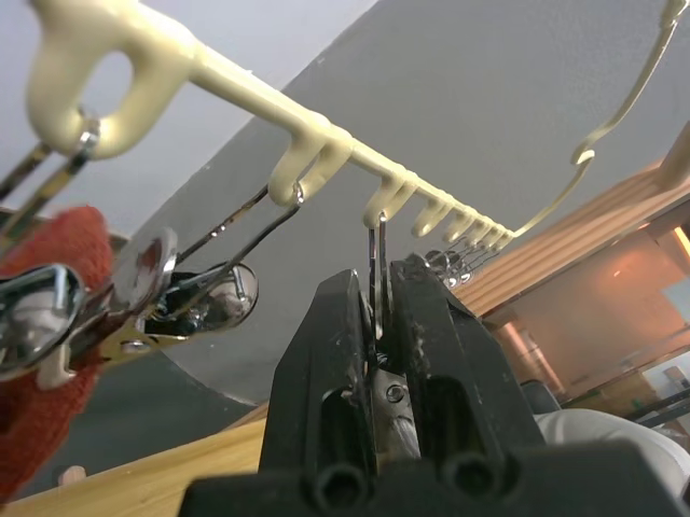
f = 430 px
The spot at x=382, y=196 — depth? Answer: 117 millimeters
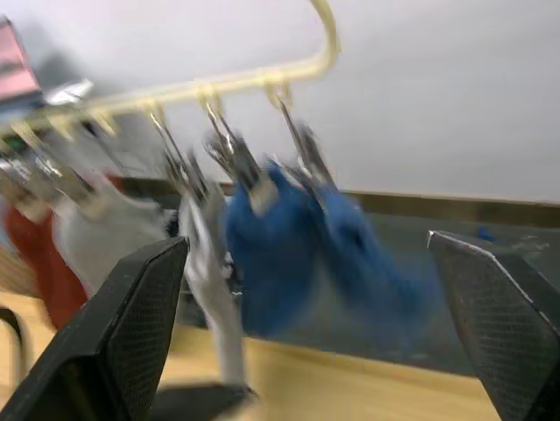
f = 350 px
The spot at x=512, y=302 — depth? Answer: 68 millimeters
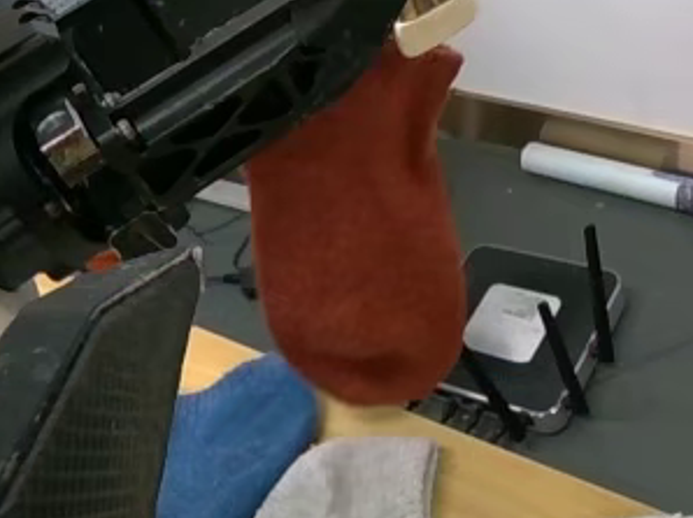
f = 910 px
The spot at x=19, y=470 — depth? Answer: 67 millimeters
